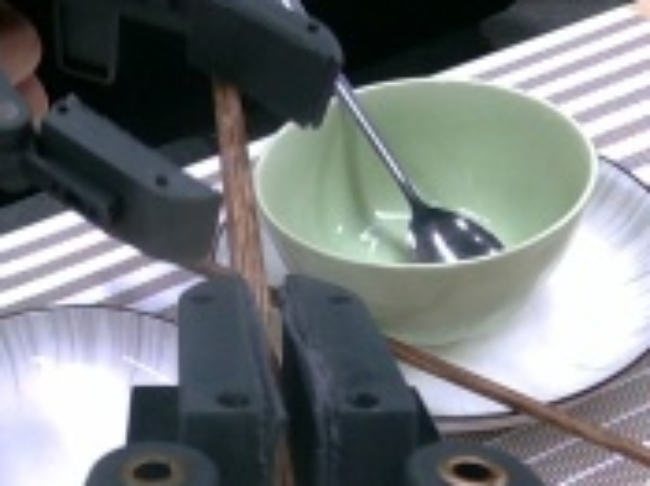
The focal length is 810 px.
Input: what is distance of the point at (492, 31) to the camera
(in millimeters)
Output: 1710 millimeters
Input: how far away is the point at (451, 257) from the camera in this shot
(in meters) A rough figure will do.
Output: 0.32 meters
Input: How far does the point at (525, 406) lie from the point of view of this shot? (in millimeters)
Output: 267 millimeters
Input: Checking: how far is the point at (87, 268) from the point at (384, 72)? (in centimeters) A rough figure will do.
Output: 131 centimeters
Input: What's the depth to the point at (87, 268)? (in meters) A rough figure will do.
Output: 0.39 meters
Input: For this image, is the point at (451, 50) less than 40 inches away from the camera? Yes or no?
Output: no
